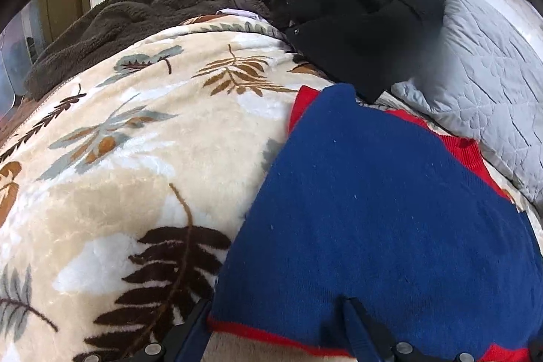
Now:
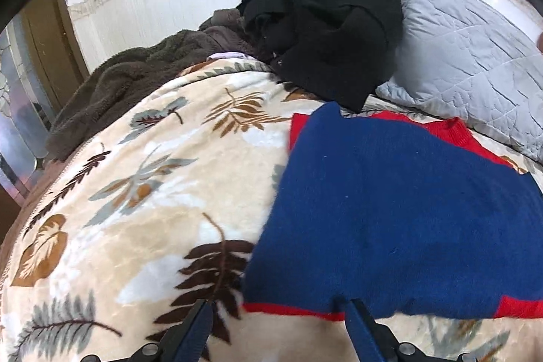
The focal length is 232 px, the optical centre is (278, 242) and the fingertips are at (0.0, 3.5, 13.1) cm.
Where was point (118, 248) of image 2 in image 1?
[61, 217]
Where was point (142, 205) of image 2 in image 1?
[99, 163]
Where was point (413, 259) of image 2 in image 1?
[418, 291]
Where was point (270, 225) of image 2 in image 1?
[253, 216]
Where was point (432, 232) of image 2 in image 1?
[442, 261]
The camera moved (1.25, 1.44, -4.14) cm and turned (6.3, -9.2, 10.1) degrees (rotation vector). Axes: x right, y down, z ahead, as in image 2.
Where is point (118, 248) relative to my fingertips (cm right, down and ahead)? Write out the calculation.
In image 1: (61, 217)
Lens distortion: significant, but it mostly cancels in the depth
Without the rotation = (61, 217) rotated by (-6.3, 9.2, -10.1) degrees = (123, 275)
Parallax in y = 275 − 248 = 27 px
Pixels from centre = 275 − 242 = 33 px
Depth = (focal length × move down − pixels from centre × move ahead) ÷ parallax = (232 × 1.44 − 33 × (-4.14)) ÷ 27 = (334.08 − (-136.62)) ÷ 27 = 470.7 ÷ 27 = 17.4 cm
Right of the camera ≈ -14.5 cm
Down from the camera ≈ 0.6 cm
Offset = (right, down, depth) − fingertips = (-14.5, 0.6, 17.4) − (0.0, 3.5, 13.1) = (-14.5, -2.9, 4.3) cm
Would the fingertips close on that exact spot? no
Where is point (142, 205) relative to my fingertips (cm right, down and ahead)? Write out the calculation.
In image 1: (99, 163)
Lens distortion: too large to triangulate
Depth ≈ 19.7 cm
Right of the camera ≈ -13.3 cm
Down from the camera ≈ -3.6 cm
Offset = (right, down, depth) − fingertips = (-13.3, -3.6, 19.7) − (0.0, 3.5, 13.1) = (-13.3, -7.1, 6.6) cm
Would the fingertips close on that exact spot? no
